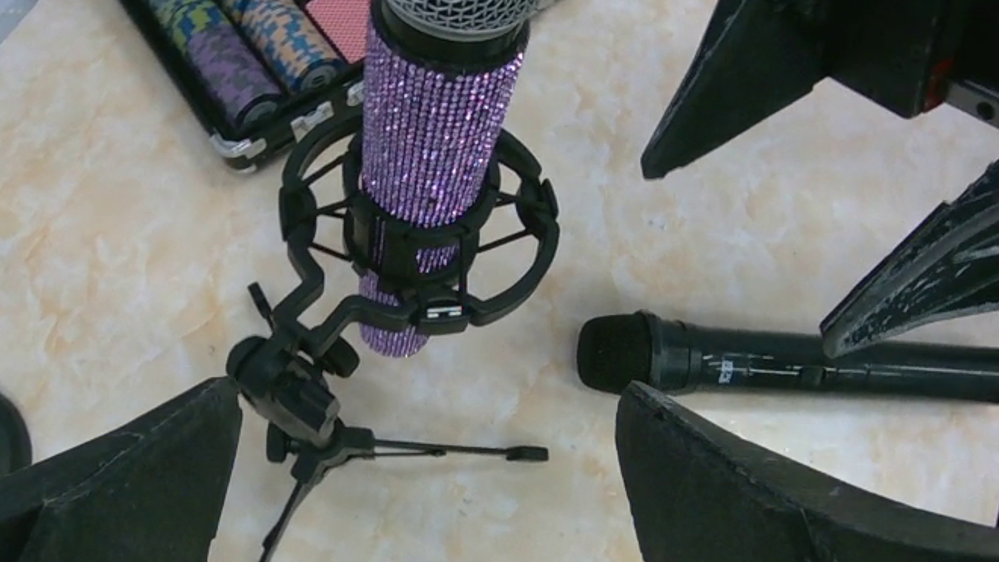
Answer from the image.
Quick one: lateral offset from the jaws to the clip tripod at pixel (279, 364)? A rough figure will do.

0.04 m left

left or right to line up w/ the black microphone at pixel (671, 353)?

right

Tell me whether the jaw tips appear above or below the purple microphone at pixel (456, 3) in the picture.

below

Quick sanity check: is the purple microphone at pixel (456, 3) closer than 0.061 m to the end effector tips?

no

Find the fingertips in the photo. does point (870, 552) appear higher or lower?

lower

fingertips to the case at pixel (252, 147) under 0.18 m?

no

